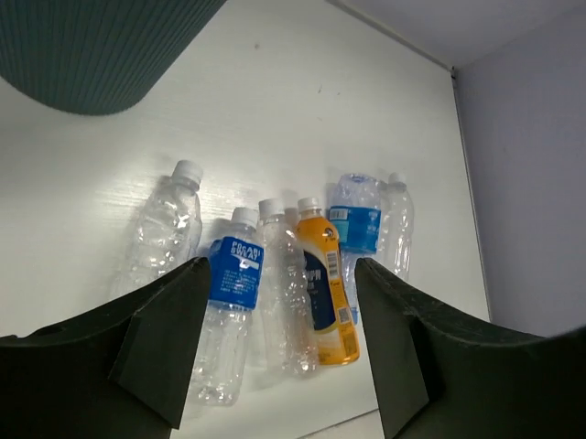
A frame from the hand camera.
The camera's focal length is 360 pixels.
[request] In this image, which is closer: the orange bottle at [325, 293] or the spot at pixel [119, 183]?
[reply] The spot at pixel [119, 183] is in front.
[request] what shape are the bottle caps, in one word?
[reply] round
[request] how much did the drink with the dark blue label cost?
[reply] the photo can't show what it cost, so i can't tell.
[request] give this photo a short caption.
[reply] plastic bottles lined up on a white surface
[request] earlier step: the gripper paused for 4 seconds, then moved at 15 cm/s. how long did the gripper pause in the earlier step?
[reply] it paused for 4 seconds.
